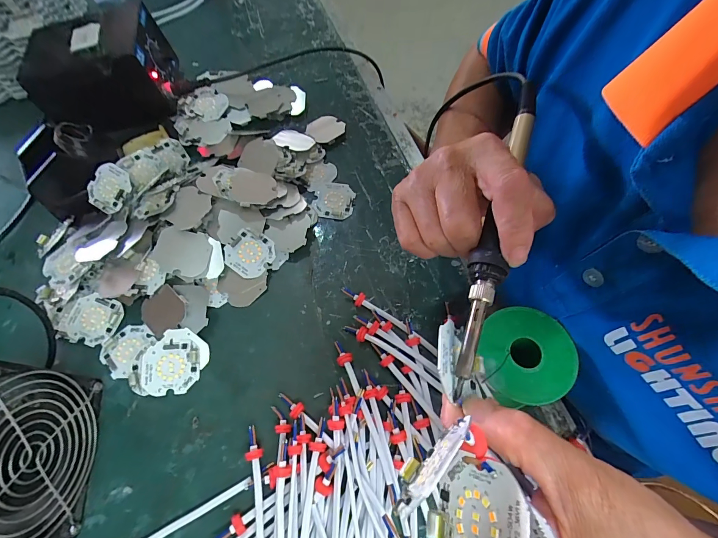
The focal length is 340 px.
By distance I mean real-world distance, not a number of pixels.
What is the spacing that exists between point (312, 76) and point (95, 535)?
544mm

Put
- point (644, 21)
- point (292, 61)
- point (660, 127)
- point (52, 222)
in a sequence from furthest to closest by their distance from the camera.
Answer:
point (292, 61) → point (52, 222) → point (644, 21) → point (660, 127)

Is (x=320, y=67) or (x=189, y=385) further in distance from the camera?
(x=320, y=67)

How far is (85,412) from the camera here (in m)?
0.28

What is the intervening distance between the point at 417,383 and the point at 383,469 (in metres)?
0.07

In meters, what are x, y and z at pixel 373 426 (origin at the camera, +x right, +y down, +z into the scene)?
(0.012, 0.129, 0.278)

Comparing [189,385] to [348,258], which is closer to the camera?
[189,385]

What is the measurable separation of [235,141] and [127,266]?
18.6 centimetres

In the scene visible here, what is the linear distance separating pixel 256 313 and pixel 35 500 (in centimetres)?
19.5

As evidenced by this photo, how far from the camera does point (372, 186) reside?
15.74 inches

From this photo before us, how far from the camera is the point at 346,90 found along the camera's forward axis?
1.531ft

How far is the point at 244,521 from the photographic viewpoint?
0.851 ft

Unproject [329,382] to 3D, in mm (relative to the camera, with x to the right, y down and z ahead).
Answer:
(-26, 102, 306)

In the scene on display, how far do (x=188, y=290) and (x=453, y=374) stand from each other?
0.26 metres

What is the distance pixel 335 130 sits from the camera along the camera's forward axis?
0.43 meters

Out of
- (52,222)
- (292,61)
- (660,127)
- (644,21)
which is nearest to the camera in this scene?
(660,127)

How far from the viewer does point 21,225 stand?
0.38 m

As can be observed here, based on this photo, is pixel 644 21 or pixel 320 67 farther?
pixel 320 67

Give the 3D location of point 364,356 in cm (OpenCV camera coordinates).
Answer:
(0.5, 8.1, 31.6)

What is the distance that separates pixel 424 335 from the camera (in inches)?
12.69

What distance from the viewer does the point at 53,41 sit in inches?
17.44

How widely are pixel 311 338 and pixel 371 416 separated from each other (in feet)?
0.29

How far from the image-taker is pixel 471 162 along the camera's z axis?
0.20m
